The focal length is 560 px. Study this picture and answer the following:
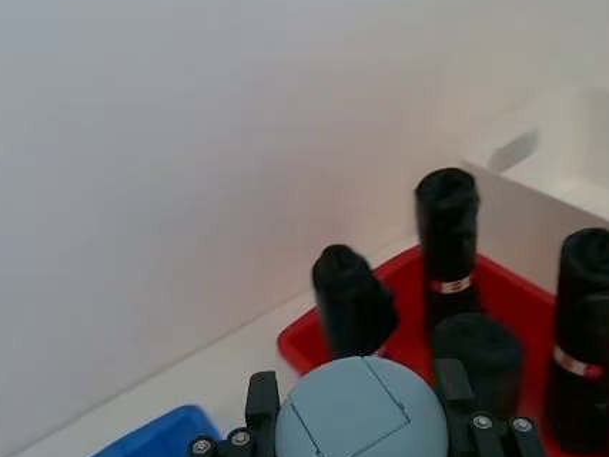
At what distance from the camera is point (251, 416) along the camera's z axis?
173 mm

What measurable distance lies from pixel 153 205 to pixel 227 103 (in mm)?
96

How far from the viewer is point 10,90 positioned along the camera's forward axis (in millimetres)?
346

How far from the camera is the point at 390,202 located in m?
0.574

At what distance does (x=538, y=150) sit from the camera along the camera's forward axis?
1.911 feet

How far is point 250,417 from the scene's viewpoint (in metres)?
0.173

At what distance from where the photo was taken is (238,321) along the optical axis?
1.738ft

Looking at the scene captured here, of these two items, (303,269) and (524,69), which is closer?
(303,269)

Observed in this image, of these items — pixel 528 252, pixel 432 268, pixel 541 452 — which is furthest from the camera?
pixel 528 252

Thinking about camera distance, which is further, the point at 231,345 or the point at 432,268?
the point at 231,345

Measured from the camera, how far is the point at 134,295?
456mm

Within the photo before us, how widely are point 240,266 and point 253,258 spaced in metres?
0.014

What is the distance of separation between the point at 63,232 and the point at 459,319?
0.919 ft

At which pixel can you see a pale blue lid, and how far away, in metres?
[355, 432], 0.165 metres

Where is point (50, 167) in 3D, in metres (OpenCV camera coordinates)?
(-0.168, -0.041, 0.379)

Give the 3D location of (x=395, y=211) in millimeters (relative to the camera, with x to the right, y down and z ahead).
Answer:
(96, -18, 584)

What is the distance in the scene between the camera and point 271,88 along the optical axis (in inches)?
17.40
